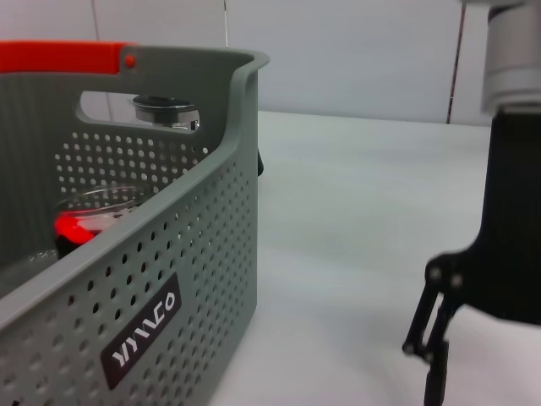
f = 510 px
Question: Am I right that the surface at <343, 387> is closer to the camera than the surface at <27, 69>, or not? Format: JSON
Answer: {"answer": true}

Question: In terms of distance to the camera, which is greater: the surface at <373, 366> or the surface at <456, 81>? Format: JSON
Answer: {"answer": "surface at <456, 81>"}

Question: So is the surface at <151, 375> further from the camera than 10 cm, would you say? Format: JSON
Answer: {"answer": true}

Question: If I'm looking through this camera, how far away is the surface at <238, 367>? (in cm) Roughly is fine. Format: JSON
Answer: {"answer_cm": 34}

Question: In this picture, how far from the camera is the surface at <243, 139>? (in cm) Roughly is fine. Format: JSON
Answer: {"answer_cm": 31}

